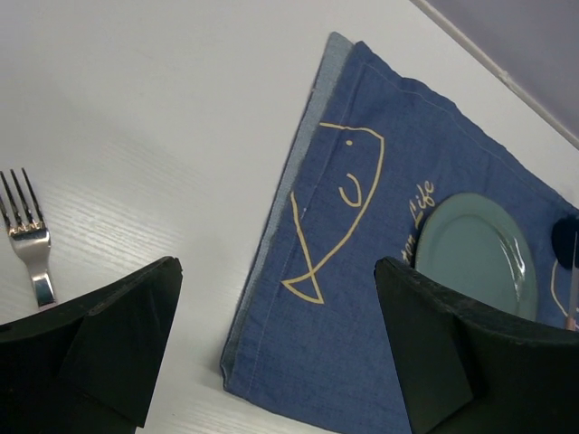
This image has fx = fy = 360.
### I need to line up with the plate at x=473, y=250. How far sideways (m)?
0.241 to the right

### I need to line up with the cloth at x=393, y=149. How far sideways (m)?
0.125 to the right

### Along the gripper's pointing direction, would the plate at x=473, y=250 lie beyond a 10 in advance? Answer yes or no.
no

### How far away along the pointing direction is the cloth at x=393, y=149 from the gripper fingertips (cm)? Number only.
24.6

